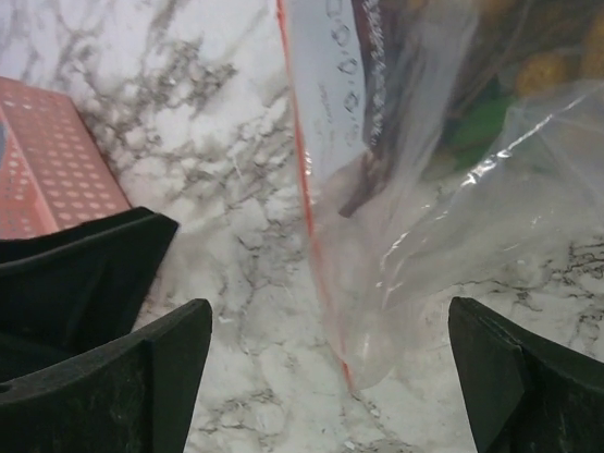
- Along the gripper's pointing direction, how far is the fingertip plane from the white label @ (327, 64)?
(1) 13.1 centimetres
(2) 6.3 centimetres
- 1
